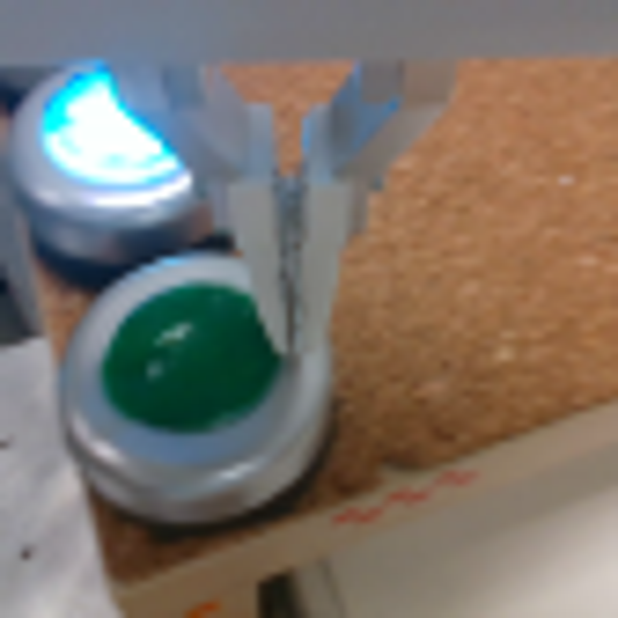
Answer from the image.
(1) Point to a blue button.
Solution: 106,143
